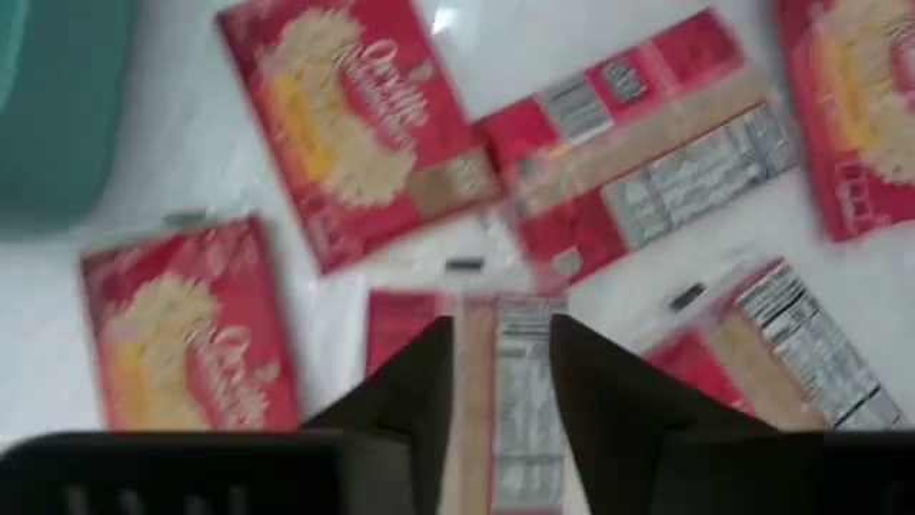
<question>What's the planar correction from the current tool axis to the teal basket @ x=65, y=37? Measure in centimeters.</question>
<answer>left by 18.8 centimeters and up by 7.9 centimeters</answer>
<question>What's the planar correction from the current tool axis to the packet @ x=379, y=152? Measure in centimeters.</question>
<answer>left by 5.4 centimeters and up by 2.6 centimeters</answer>
<question>30 centimeters forward along the gripper axis — would that still leave it short of the teal basket @ x=65, y=37? Yes or no?</question>
<answer>no</answer>
